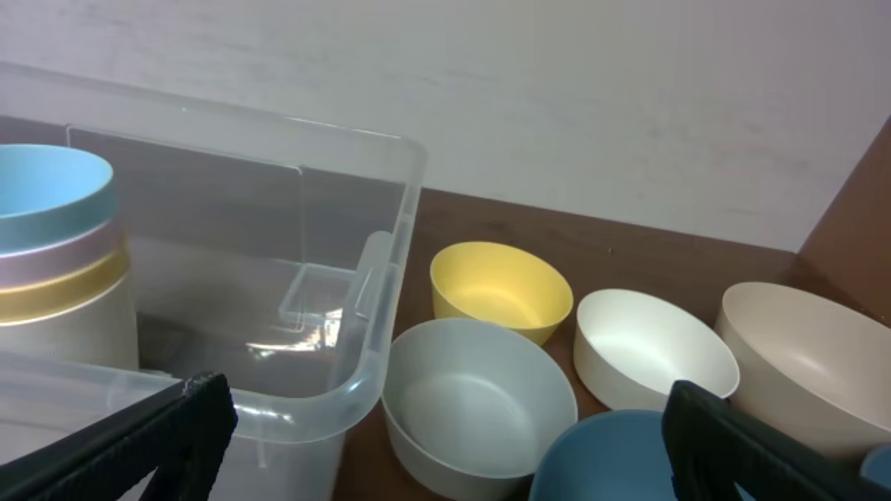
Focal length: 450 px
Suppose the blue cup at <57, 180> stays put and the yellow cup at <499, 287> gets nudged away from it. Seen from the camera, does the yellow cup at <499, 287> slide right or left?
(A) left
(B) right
B
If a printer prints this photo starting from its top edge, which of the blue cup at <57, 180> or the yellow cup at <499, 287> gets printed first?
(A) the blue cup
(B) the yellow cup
A
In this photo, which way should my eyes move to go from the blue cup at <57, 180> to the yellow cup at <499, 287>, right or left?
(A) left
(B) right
B
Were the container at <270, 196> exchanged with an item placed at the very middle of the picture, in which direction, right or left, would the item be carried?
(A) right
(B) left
B
